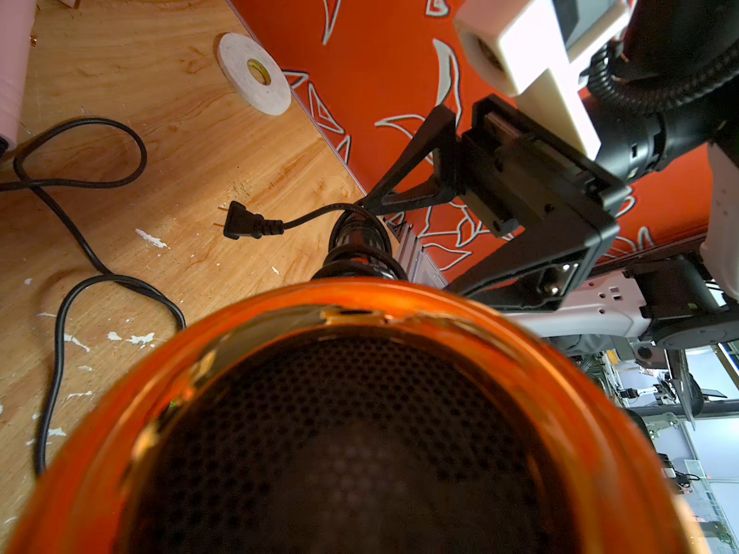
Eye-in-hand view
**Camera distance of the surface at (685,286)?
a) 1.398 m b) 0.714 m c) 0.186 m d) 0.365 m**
d

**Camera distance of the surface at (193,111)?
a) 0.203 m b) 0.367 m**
b

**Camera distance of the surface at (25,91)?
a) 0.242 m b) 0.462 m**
a

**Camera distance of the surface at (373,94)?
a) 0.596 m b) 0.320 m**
a

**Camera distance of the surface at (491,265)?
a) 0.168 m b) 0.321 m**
a

